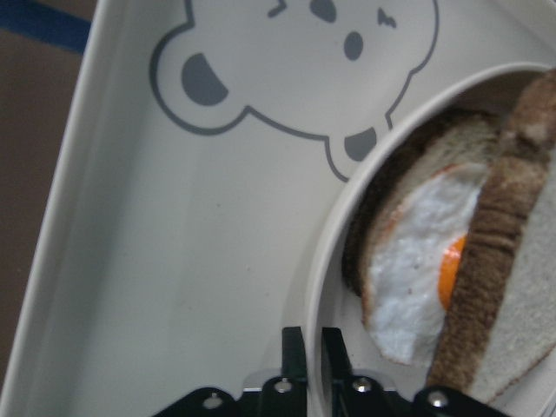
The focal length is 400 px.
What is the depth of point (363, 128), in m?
0.172
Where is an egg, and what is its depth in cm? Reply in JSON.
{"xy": [413, 262], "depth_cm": 16.3}
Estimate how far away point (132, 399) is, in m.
0.149
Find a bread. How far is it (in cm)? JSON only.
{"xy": [499, 330], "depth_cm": 15.1}
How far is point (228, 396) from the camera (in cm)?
10.8
